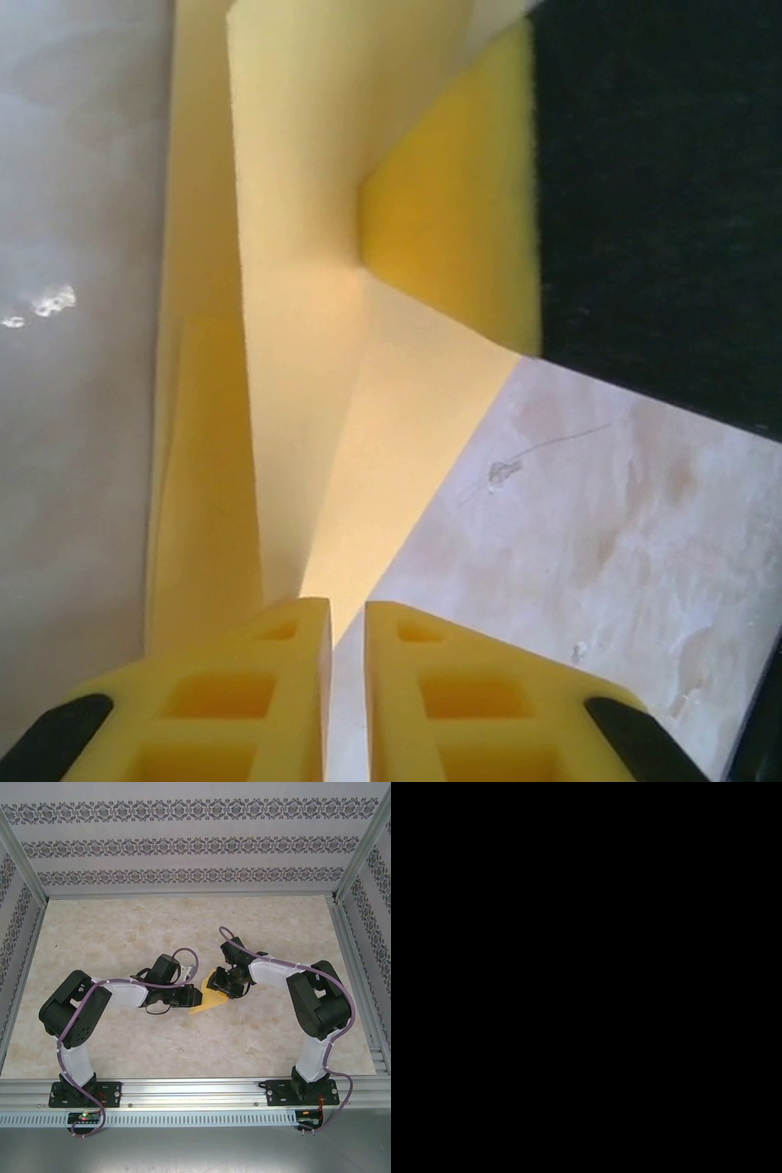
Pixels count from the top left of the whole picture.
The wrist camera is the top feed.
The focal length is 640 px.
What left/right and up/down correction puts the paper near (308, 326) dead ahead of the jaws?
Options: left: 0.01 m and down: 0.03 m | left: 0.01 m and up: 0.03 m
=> left: 0.01 m and up: 0.03 m
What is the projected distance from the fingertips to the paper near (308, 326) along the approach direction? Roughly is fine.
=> 0.03 m
